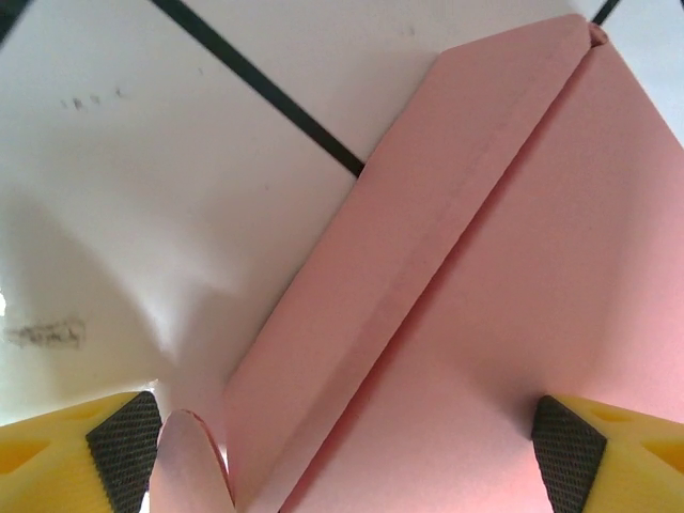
[request] How far would my fingertips travel in a straight line to get to the box at (502, 268) (cm)? Round it.
[reply] approximately 5 centimeters
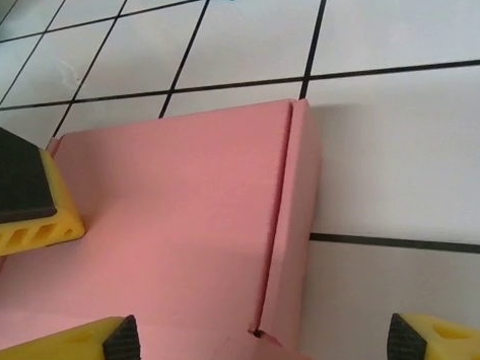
[request] How far would my fingertips travel in a straight line to get to the box at (174, 216) (cm)? Round it.
[reply] approximately 9 centimeters
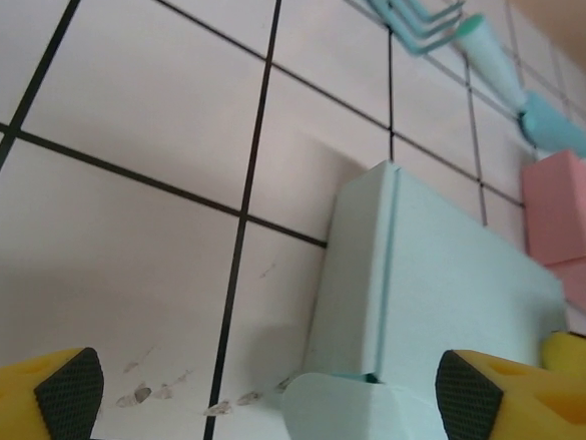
[request] How far would my fingertips travel in a straight line to get to the light blue paper box at (426, 272) (cm)? Round it.
[reply] approximately 11 centimeters
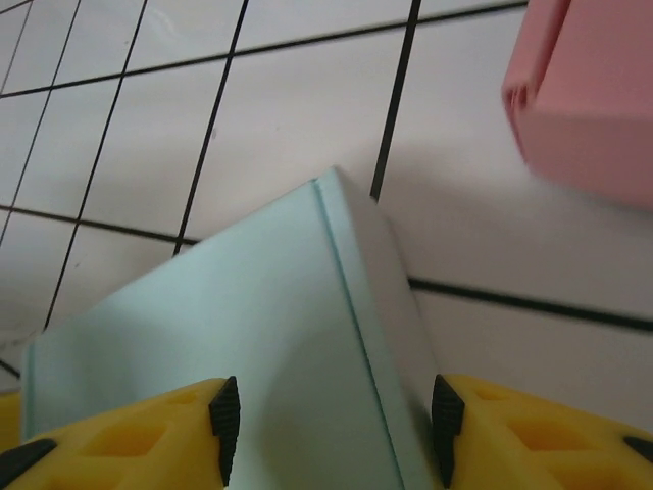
[request] How far would my fingertips travel in a straight line to get to the pink box at (592, 92) (cm)? Round it.
[reply] approximately 8 centimeters
